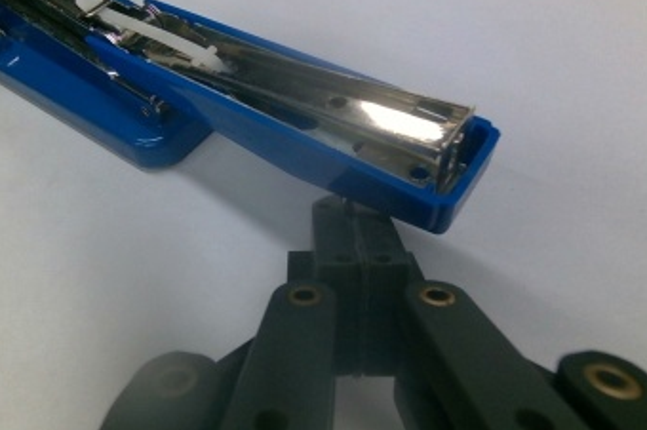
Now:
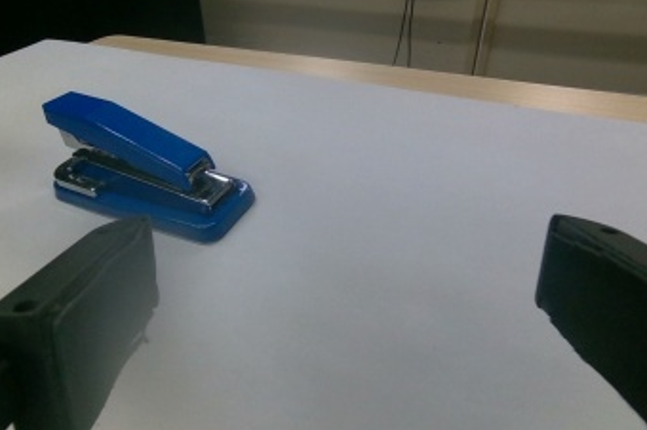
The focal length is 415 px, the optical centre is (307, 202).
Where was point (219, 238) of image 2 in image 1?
[172, 164]
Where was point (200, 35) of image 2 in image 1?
out of view
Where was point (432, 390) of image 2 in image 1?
out of view
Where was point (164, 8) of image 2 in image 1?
out of view
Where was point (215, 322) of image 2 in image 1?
[128, 333]
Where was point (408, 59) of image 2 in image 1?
out of view
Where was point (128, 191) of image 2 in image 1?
[38, 52]
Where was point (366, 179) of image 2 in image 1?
[443, 89]
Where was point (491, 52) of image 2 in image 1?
out of view
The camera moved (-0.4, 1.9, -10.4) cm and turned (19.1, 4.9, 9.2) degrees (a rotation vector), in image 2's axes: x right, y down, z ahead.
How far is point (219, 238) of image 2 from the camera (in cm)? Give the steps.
In image 1: (172, 164)
Lens distortion: small
Corrected for the turn = (172, 164) rotated by (-19.1, -4.9, -9.2) degrees = (133, 332)
Disparity in y = 332 - 238 = 94 px
Pixels from centre = 332 - 202 = 130 px
Depth = (focal length * move down - pixels from centre * move ahead) / disparity = (415 * 1.9 - 130 * (-10.4)) / 94 = (788.5 - (-1352)) / 94 = 2140.5 / 94 = 22.8 cm
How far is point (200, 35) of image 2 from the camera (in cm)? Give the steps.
In image 1: out of view, so can't triangulate
Estimated depth ≈ 133.2 cm
